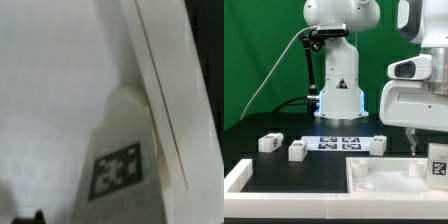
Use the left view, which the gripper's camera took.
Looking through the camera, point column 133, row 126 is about 113 millimeters away.
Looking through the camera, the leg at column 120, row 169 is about 92 millimeters away.
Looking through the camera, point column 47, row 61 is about 150 millimeters away.
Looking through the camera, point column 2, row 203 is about 170 millimeters away.
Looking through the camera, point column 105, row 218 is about 76 millimeters away.
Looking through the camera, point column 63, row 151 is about 160 millimeters away.
